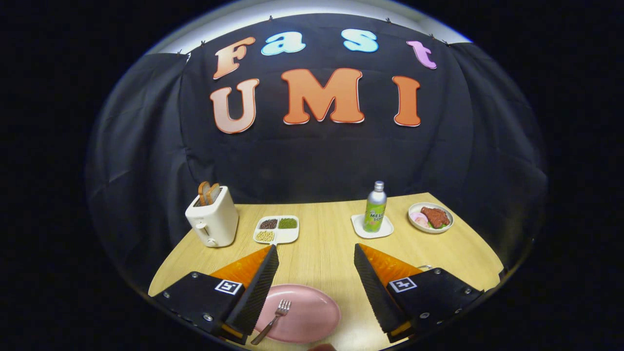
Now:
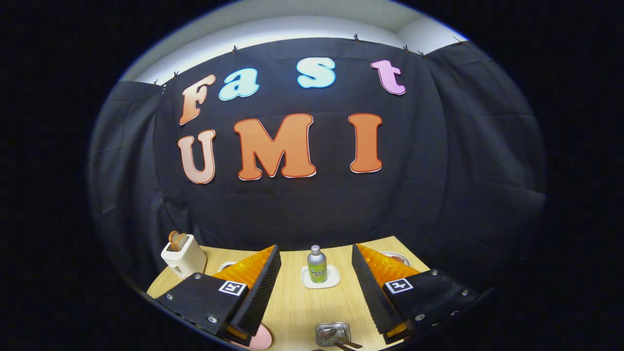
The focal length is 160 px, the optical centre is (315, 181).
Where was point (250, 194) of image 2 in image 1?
[294, 140]
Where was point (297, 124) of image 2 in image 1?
[347, 76]
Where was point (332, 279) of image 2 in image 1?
[385, 228]
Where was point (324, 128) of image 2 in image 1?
[371, 83]
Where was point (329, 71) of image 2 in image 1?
[372, 41]
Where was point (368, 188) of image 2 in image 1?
[408, 142]
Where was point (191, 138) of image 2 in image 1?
[228, 89]
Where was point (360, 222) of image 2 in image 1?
[399, 176]
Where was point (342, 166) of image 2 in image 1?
[386, 117]
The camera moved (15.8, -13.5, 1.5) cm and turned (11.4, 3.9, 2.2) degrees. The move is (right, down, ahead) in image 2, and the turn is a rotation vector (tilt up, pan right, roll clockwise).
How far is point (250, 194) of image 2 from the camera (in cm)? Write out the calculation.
In image 1: (294, 140)
Lens distortion: too large to triangulate
Estimated depth ≈ 71.7 cm
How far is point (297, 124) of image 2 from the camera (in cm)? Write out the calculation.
In image 1: (347, 76)
Lens distortion: too large to triangulate
Estimated depth ≈ 64.3 cm
